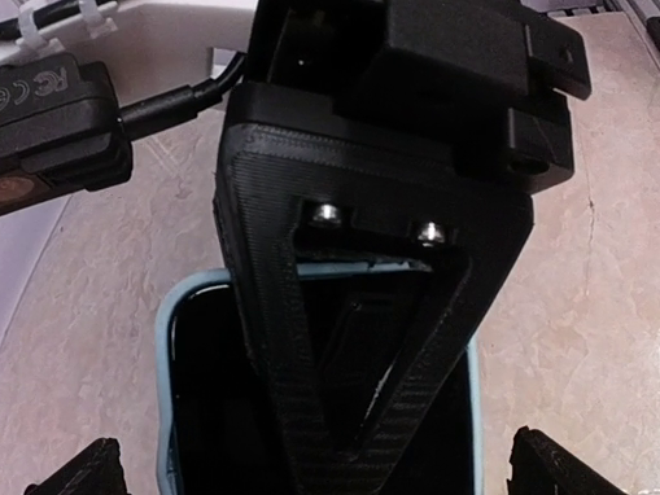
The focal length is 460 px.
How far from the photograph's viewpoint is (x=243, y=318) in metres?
0.090

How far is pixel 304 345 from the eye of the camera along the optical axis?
0.085 m

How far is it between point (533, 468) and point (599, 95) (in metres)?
0.337

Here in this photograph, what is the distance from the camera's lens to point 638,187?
26.2 centimetres

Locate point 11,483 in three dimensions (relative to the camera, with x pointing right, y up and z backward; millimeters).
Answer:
(-305, -232, -325)

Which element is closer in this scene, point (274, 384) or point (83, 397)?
point (274, 384)

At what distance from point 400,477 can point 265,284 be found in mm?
56

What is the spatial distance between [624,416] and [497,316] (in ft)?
0.319

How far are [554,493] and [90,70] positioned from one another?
0.441 feet

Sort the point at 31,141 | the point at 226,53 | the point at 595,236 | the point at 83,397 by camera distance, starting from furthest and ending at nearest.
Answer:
the point at 83,397 → the point at 595,236 → the point at 226,53 → the point at 31,141

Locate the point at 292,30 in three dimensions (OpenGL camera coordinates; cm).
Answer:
(-0.6, 3.7, -7.2)

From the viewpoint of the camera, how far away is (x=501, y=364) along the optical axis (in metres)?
0.243

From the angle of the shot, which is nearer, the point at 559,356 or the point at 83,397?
the point at 559,356

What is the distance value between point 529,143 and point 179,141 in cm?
50.6

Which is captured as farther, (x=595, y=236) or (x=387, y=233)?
(x=595, y=236)

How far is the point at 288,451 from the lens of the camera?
0.277 feet

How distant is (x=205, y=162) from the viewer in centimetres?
47.0

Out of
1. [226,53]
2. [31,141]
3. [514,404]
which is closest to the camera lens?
[31,141]

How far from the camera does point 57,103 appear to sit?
0.079 m

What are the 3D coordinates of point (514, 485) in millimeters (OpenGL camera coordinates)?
(45, -57, -94)

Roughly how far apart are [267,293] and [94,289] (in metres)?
0.419

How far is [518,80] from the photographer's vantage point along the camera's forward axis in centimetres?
6.9

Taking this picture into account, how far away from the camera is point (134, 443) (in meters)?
0.306
